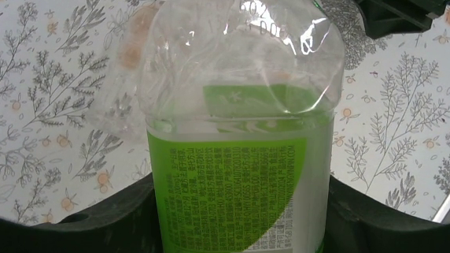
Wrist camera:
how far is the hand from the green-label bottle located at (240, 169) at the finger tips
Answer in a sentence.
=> Distance from the claw tips to the green-label bottle located at (240, 169) is estimated at 7.4 cm.
